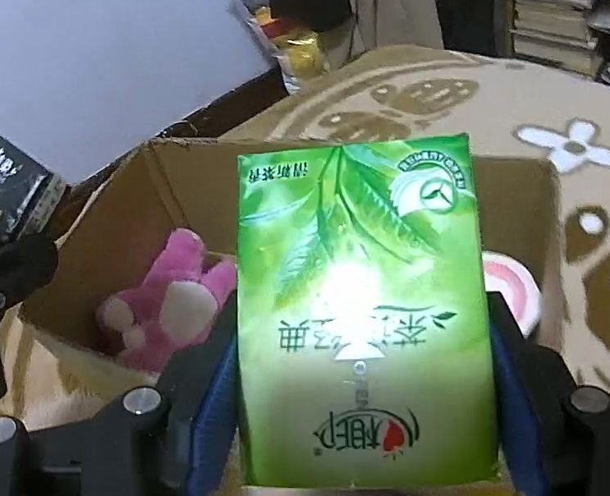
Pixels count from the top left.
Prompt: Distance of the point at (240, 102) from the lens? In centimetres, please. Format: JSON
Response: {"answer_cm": 135.2}

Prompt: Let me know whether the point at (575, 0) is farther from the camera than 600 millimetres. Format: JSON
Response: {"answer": true}

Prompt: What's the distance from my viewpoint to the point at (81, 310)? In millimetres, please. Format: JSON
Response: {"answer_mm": 270}

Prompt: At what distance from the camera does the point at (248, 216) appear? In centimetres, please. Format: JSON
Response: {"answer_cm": 10.6}

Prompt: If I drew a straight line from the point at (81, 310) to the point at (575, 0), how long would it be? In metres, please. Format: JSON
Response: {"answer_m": 1.064}

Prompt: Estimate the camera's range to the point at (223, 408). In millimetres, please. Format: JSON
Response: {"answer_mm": 92}

